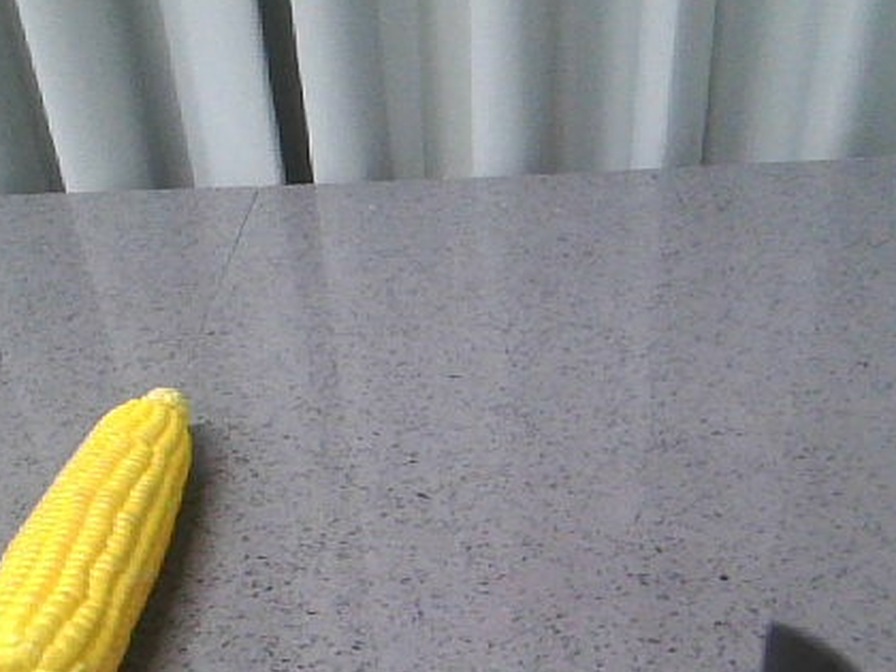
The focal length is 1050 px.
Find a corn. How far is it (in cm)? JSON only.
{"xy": [43, 634], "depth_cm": 31.6}
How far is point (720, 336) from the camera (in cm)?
53.3
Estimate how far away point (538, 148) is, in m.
0.729
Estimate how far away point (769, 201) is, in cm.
67.0
